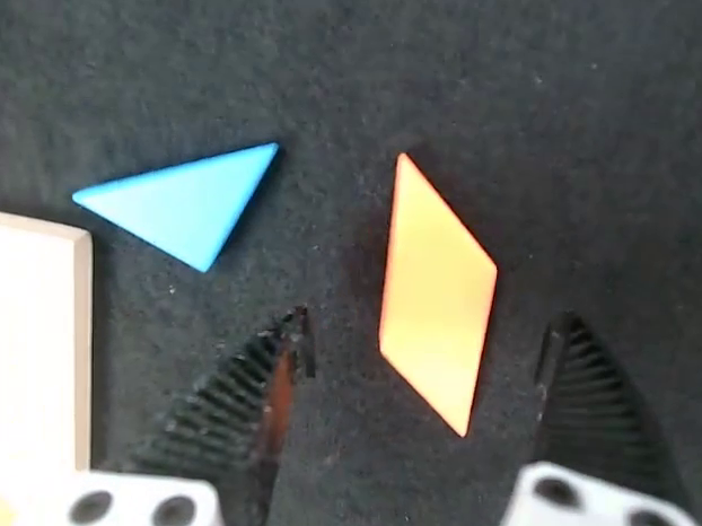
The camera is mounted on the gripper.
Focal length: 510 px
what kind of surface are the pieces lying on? They're on a dark, nearly black surface with a slightly speckled, matte look.
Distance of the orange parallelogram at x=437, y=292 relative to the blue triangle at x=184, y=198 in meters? 0.064
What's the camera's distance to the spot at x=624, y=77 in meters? 0.112
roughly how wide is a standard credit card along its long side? About 8.6 cm
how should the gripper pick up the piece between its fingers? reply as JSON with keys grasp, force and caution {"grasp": "close the fingers on two opposite parallel edges", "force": "light", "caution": "piece is flat, so get the fingertips low and avoid the pointed corners"}
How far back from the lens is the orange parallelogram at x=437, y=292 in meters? 0.128
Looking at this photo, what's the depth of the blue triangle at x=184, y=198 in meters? 0.115
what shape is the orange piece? It's a parallelogram with two sharp corners.
